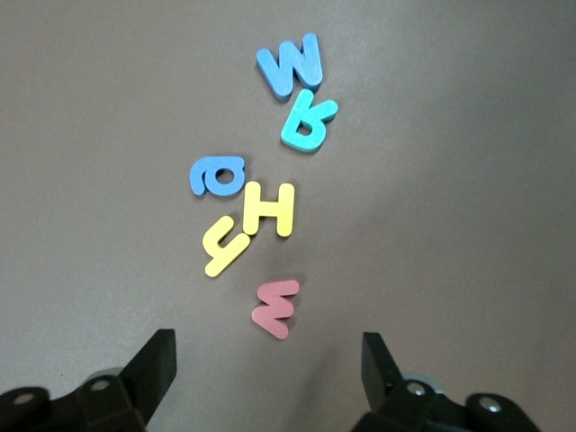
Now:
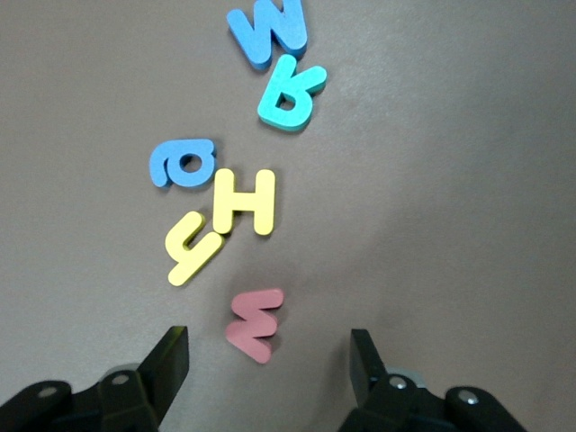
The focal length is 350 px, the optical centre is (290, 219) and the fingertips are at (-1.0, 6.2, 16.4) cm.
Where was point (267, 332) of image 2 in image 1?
[285, 314]
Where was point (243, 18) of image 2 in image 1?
[270, 57]
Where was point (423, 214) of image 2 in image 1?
[411, 222]
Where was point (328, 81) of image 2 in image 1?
[338, 112]
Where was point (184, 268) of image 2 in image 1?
[218, 262]
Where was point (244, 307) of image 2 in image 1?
[267, 294]
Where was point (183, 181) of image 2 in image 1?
[218, 191]
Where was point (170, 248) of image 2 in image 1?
[207, 246]
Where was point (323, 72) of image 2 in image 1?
[335, 105]
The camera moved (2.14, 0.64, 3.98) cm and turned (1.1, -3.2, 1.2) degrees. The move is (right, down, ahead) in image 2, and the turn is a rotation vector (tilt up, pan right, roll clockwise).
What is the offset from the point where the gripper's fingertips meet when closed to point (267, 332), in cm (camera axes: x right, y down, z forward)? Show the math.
Same point in image 1: (285, 314)
Lens distortion: small
Without the rotation = (285, 314) rotated by (-1.1, 3.2, -1.2) degrees = (307, 321)
Disparity in x = 307 − 267 = 40 px
Pixels from centre = 307 − 290 = 17 px
Depth = (focal length × move right − pixels from centre × move ahead) / disparity = (350 × 2.14 − 17 × 3.98) / 40 = (749 − 67.66) / 40 = 681.34 / 40 = 17.0 cm
Right of the camera = (x − centre x) × depth / focal length = (267 − 290) × 17.0 / 350 = -1.1 cm
Down from the camera = (y − centre y) × depth / focal length = (332 − 219) × 17.0 / 350 = 5.5 cm
From the fingertips = (right, down, depth) − fingertips = (-1.1, 5.5, 17.0) − (-1.0, 6.2, 16.4) = (-0.1, -0.7, 0.6) cm
Between the fingers? maybe
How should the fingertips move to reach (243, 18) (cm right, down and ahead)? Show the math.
Same point in image 1: (270, 57)
Lens distortion: small
Without the rotation = (270, 57) rotated by (-1.1, 3.2, -1.2) degrees = (286, 66)
Disparity in y = 66 − 18 = 48 px
Pixels from centre = 66 − 219 = -153 px
Depth = (focal length × move down − pixels from centre × move ahead) / disparity = (350 × 0.64 − (-153) × 3.98) / 48 = (224 − (-608.94)) / 48 = 832.94 / 48 = 17.4 cm
Right of the camera = (x − centre x) × depth / focal length = (243 − 290) × 17.4 / 350 = -2.3 cm
Down from the camera = (y − centre y) × depth / focal length = (18 − 219) × 17.4 / 350 = -10.0 cm
From the fingertips = (right, down, depth) − fingertips = (-2.3, -10.0, 17.4) − (-1.0, 6.2, 16.4) = (-1.3, -16.2, 1.0) cm
Between the fingers? no
